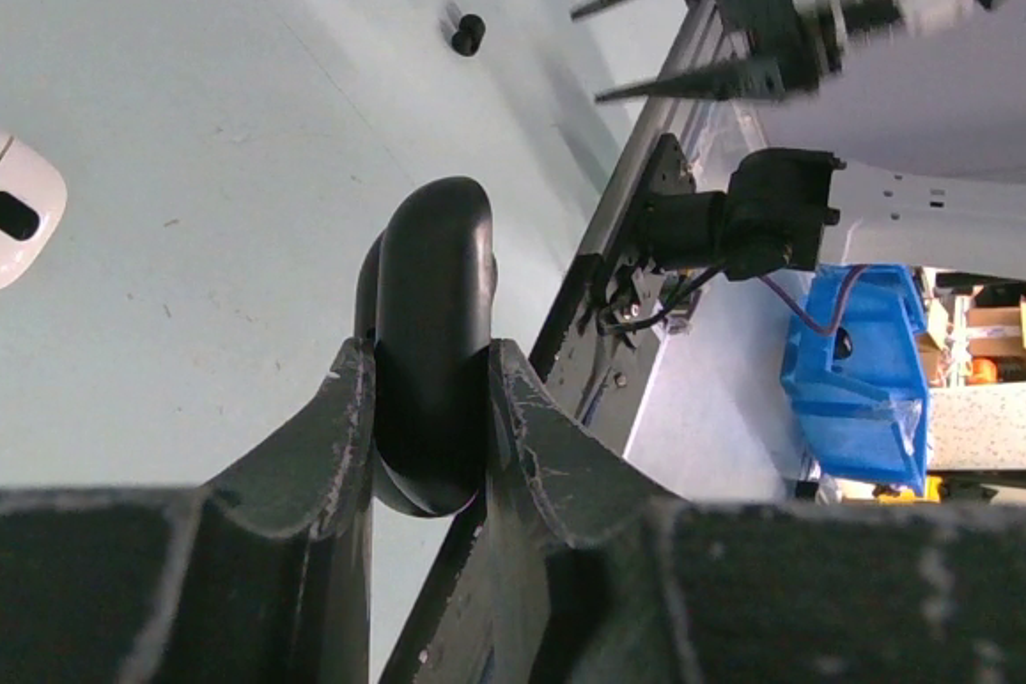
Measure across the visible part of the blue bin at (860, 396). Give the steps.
True size: about 24.1 cm
Opposite edges: (855, 280), (855, 479)
Apparent size = 479 - 280 = 199 px
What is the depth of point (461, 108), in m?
0.482
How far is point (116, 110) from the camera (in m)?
0.311
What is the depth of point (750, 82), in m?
0.355
